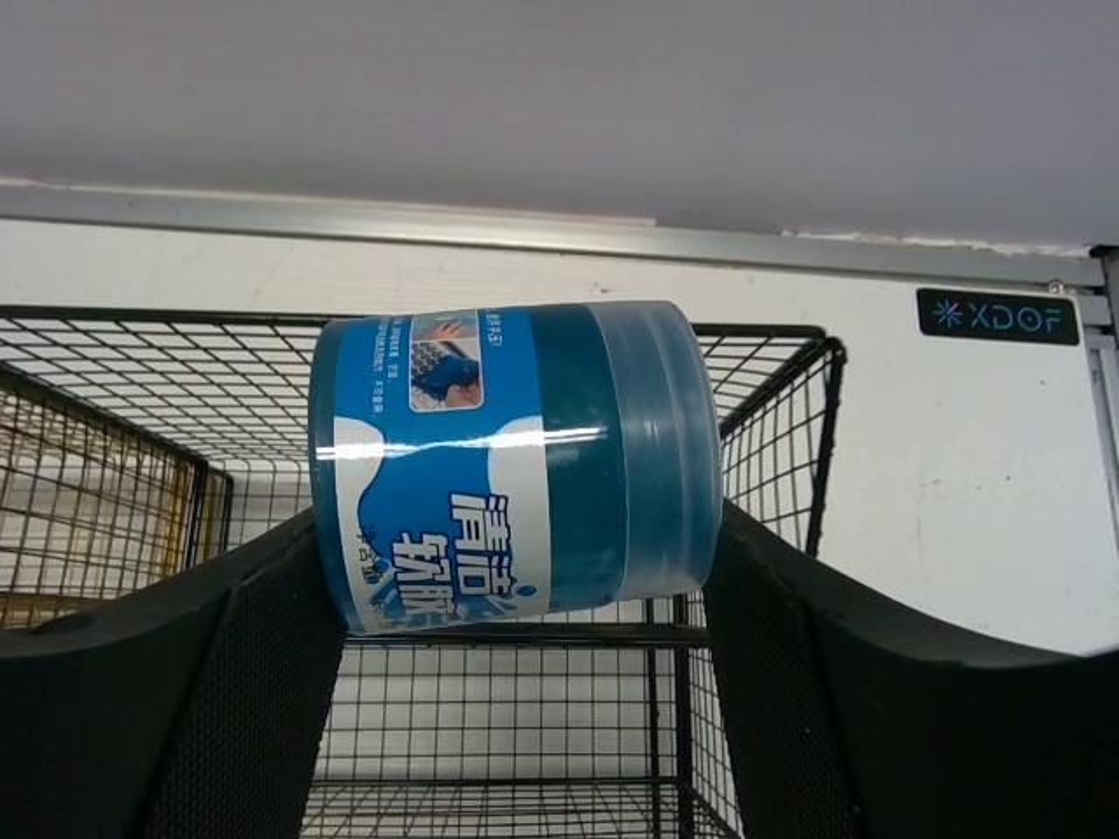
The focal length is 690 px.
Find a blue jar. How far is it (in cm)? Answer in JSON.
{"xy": [514, 462], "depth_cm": 10.9}
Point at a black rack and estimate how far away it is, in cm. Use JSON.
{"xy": [572, 724], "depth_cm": 37.1}
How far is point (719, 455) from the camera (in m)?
0.120
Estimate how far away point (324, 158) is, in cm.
40.4
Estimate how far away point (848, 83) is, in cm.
33.1
